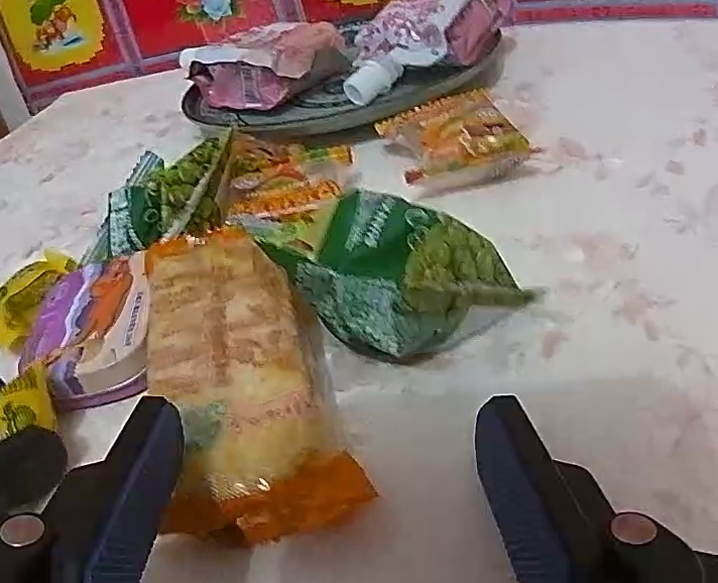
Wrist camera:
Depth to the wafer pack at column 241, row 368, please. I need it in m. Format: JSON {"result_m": 0.138}
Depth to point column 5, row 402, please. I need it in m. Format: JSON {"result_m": 0.147}
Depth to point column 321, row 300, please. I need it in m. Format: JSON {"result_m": 0.155}
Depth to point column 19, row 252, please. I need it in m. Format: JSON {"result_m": 0.260}
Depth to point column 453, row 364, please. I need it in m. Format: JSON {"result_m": 0.155}
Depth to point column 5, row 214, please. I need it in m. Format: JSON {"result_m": 0.301}
